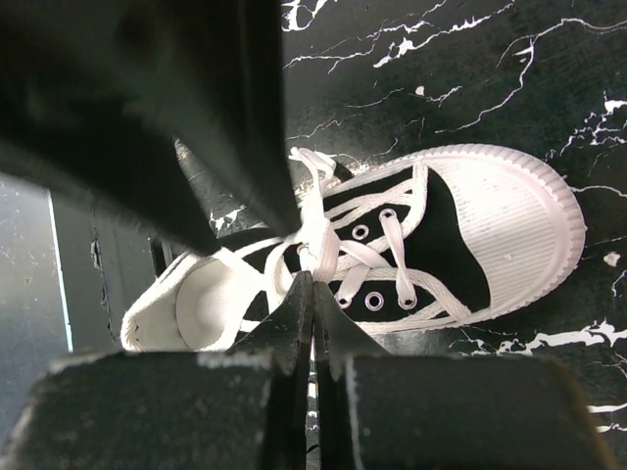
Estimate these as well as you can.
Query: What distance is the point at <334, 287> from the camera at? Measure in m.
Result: Maybe 0.181 metres.
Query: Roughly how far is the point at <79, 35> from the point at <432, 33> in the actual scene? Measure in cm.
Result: Approximately 21.7 centimetres.
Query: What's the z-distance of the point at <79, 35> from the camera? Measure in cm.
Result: It's 6.4 centimetres away.
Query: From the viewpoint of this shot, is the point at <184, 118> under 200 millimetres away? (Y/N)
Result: Y
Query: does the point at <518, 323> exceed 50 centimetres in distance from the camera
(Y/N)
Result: N
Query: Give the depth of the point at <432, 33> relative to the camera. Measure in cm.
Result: 22.8 centimetres from the camera.
